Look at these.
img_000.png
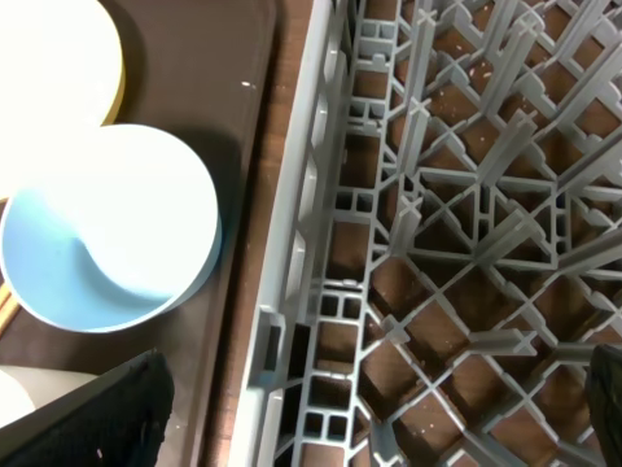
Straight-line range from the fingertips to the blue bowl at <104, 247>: 246 millimeters.
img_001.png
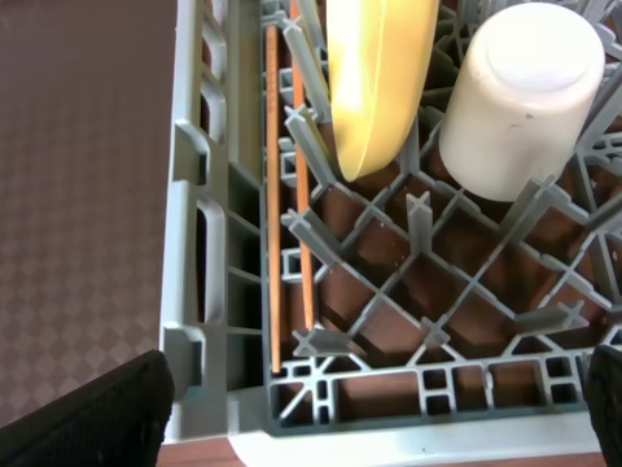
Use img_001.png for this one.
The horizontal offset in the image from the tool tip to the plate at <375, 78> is 1 millimeter right.
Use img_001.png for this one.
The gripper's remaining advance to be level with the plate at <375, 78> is 77 millimeters.
